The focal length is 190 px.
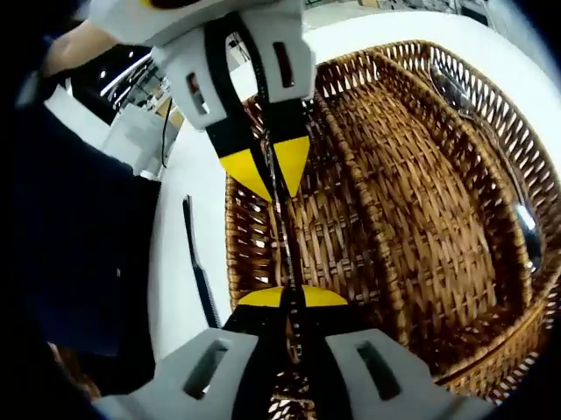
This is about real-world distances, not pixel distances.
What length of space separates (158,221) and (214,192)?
0.524ft

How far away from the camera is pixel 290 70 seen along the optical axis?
76 millimetres

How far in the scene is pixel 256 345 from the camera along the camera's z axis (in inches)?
1.99

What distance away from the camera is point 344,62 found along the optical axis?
142mm

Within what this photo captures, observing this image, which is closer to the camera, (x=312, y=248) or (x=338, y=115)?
(x=312, y=248)

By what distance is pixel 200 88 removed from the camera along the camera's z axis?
0.074 meters

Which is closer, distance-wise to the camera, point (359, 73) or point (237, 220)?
point (237, 220)

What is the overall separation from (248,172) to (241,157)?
0.011 meters

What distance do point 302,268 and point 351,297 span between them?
1.61 inches

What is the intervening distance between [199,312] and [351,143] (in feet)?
0.753

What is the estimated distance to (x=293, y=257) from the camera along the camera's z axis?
0.130 m

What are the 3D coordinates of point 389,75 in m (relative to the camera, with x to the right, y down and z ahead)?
(0.097, -0.127, 0.130)

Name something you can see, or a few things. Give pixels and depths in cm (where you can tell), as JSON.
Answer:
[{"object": "knife", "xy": [200, 276], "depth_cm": 17.5}, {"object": "spoon", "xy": [517, 206]}, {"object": "three-slot wicker basket", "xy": [412, 201], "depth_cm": 11.0}]

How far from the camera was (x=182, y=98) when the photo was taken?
75 millimetres

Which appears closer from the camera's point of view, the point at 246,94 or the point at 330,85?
the point at 330,85

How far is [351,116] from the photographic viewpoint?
16.1 centimetres

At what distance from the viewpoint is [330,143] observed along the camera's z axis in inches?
6.23

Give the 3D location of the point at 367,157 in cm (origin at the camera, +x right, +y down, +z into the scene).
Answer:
(6.2, -3.8, 13.8)
